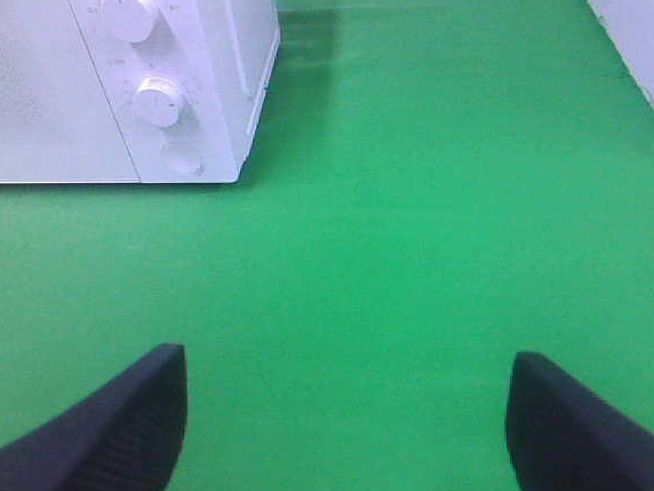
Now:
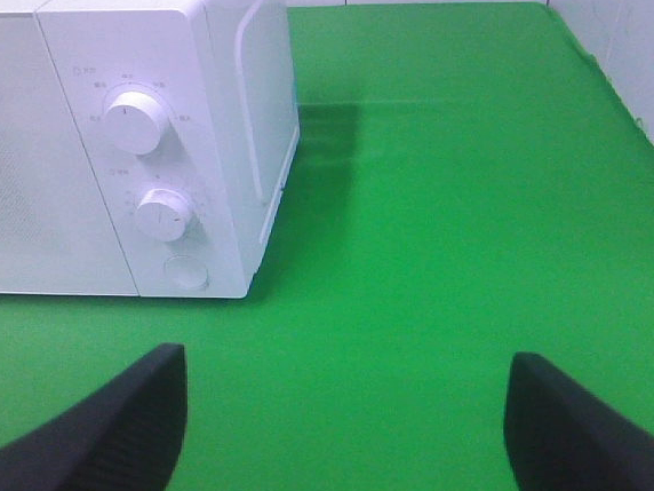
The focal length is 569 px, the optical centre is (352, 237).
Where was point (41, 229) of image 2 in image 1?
[48, 120]
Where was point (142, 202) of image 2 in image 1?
[139, 89]
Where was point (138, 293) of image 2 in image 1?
[139, 180]
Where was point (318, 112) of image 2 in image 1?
[298, 18]
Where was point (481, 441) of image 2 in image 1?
[442, 287]
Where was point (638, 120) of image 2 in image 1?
[601, 18]
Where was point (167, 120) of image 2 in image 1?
[158, 10]
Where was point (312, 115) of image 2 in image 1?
[292, 20]
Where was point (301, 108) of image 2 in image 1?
[281, 13]
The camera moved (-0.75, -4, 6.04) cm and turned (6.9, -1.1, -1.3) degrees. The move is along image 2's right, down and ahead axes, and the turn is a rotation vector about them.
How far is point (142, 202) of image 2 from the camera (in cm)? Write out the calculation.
Same point in image 1: (139, 89)
Lens distortion: small
Without the rotation = (139, 89) rotated by (-6.9, 1.1, 1.3) degrees = (159, 157)
Disparity in y = 157 - 202 = -45 px
Pixels from centre = 157 - 237 = -80 px
Depth = (focal length * move down - pixels from centre * move ahead) / disparity = (569 * (-4) - (-80) * 6.04) / (-45) = (-2276 - (-483.2)) / (-45) = -1792.8 / (-45) = 39.8 cm
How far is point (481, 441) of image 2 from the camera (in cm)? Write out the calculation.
Same point in image 1: (442, 287)
Lens distortion: small
Without the rotation = (442, 287) rotated by (-6.9, 1.1, 1.3) degrees = (453, 360)
Disparity in y = 360 - 441 = -81 px
Pixels from centre = 360 - 237 = 123 px
Depth = (focal length * move down - pixels from centre * move ahead) / disparity = (569 * (-4) - 123 * 6.04) / (-81) = (-2276 - 742.92) / (-81) = -3018.92 / (-81) = 37.3 cm
